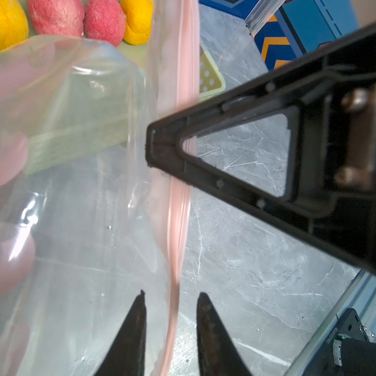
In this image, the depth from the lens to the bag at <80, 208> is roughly 23.8 centimetres.
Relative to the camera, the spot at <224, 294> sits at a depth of 31.0 centimetres.
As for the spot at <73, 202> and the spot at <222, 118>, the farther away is the spot at <73, 202>.
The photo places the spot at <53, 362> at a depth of 18.8 centimetres.
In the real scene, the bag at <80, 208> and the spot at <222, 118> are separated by 21.4 centimetres, point to point.
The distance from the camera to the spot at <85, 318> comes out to 21.1 centimetres.
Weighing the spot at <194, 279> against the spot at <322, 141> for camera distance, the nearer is the spot at <322, 141>.
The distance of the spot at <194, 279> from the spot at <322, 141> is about 25.7 centimetres.
